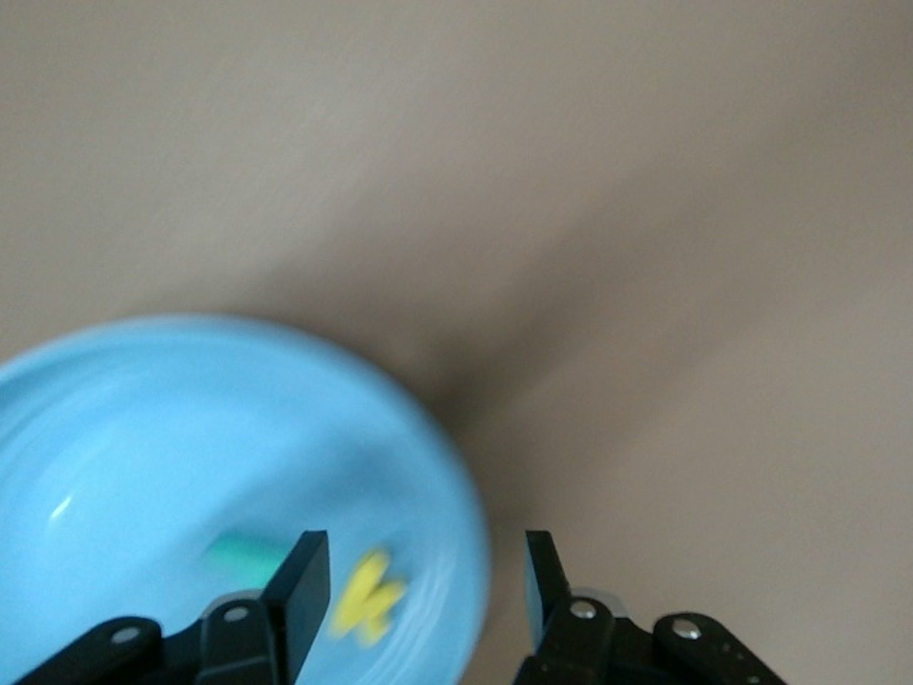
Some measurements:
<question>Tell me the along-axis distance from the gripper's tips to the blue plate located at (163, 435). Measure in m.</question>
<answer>Looks like 0.030m.</answer>
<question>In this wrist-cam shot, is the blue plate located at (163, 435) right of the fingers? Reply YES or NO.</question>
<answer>NO.</answer>
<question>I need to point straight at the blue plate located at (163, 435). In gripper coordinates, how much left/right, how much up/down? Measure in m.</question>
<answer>Move 0.094m to the left and 0.029m up.</answer>
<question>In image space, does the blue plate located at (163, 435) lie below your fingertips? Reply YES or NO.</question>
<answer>NO.</answer>
